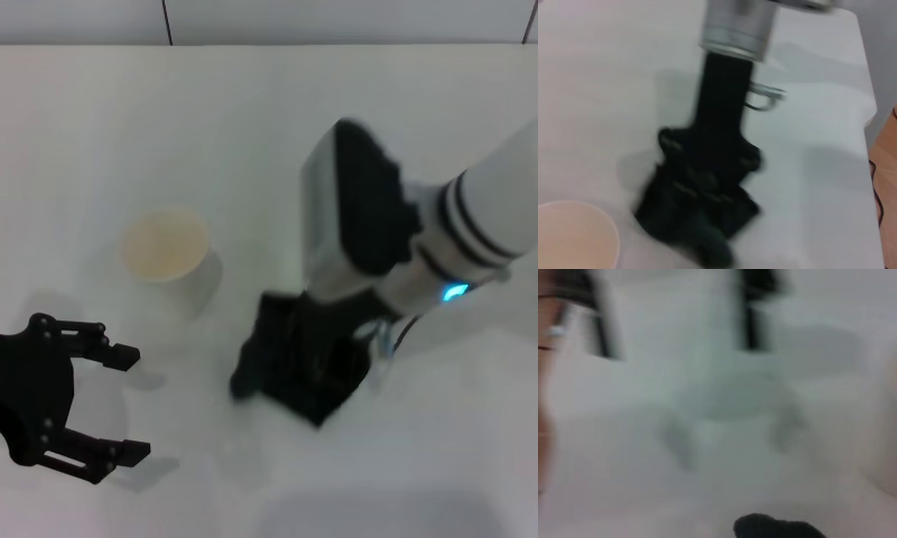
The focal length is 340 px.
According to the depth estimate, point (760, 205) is 35 cm from the camera.
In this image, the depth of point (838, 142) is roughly 44 cm.
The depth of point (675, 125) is 42 cm.
